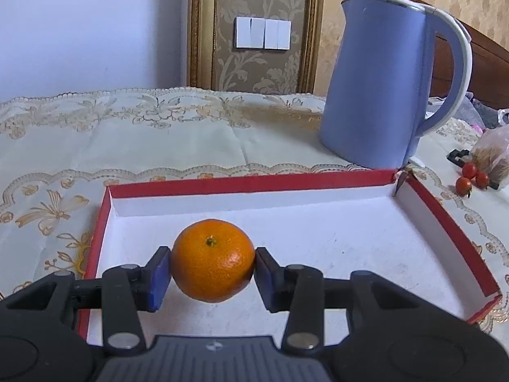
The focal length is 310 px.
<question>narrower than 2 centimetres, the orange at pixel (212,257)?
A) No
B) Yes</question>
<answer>A)</answer>
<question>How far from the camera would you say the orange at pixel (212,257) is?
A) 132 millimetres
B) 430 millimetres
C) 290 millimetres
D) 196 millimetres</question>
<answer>A)</answer>
